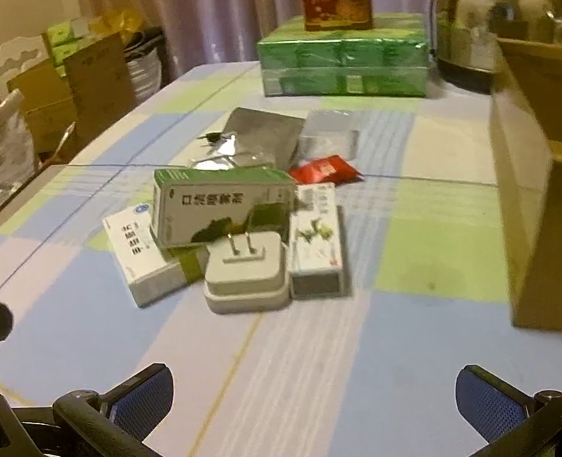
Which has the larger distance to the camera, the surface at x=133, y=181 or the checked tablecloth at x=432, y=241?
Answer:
The surface at x=133, y=181
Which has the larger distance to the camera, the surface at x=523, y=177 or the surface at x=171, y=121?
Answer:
The surface at x=171, y=121
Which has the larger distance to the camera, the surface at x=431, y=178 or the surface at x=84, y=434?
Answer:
The surface at x=431, y=178
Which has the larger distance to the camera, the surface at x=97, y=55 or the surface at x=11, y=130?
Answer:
The surface at x=97, y=55
